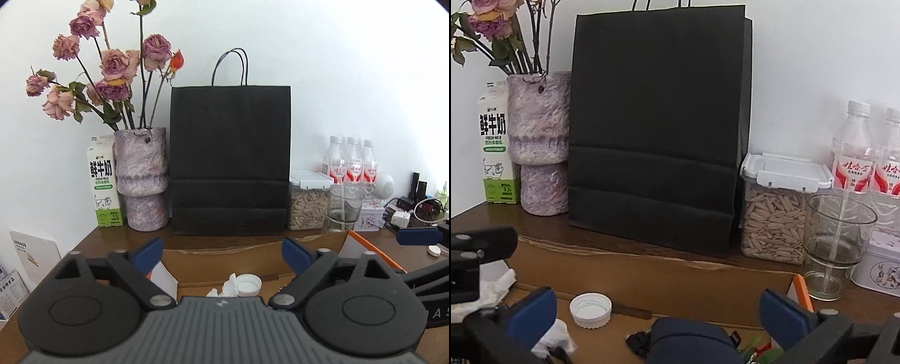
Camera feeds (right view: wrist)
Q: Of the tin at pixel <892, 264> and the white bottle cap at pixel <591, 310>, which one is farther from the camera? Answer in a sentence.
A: Comparing how far the white bottle cap at pixel <591, 310> and the tin at pixel <892, 264> are from the camera, the farther is the tin.
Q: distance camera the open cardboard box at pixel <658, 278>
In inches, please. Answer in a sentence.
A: The camera is separated from the open cardboard box at pixel <658, 278> by 12.3 in.
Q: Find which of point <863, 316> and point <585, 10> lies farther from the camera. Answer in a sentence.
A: Of point <863, 316> and point <585, 10>, the one sitting further away is point <585, 10>.
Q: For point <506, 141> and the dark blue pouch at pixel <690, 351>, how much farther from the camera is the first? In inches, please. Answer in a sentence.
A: The camera's distance to point <506, 141> is greater than its distance to the dark blue pouch at pixel <690, 351> by 14.3 in.
